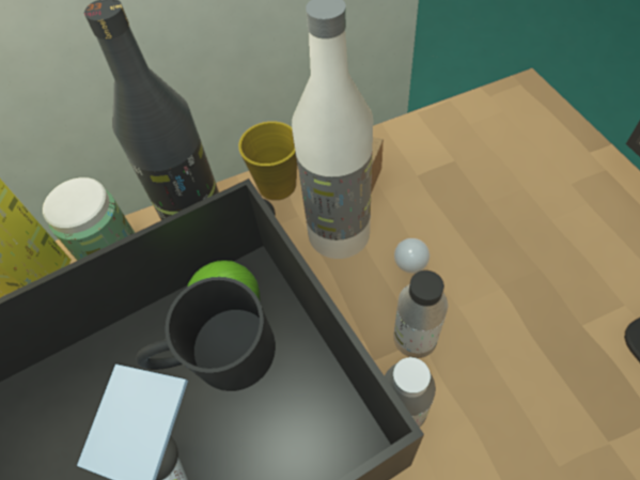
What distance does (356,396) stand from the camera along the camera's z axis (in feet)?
1.744

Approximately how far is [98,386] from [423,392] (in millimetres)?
340

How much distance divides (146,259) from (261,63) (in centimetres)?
59.3

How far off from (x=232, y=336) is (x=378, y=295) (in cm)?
17.8

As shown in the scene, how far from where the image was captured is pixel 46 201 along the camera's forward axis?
0.569 meters

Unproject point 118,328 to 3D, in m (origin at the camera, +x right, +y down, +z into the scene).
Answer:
(-0.227, 0.100, 0.590)

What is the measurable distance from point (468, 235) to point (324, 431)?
28.4 cm

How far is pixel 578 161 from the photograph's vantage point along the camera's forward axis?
2.243ft

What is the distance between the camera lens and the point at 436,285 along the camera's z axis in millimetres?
465

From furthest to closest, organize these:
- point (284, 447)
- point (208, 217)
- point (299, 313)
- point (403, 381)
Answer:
point (299, 313), point (208, 217), point (284, 447), point (403, 381)

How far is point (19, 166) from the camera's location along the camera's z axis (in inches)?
38.17

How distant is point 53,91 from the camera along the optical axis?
88.5 cm

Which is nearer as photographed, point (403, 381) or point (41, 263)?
point (403, 381)

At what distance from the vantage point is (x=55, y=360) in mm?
573

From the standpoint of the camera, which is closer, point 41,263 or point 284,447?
point 284,447

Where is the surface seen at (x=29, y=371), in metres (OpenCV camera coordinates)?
(-0.316, 0.143, 0.568)

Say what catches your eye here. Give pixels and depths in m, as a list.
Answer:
- bottle (151, 119): 0.478 m
- jar (84, 217): 0.553 m
- ball (411, 256): 0.579 m

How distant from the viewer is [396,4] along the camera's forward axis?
103.4 centimetres
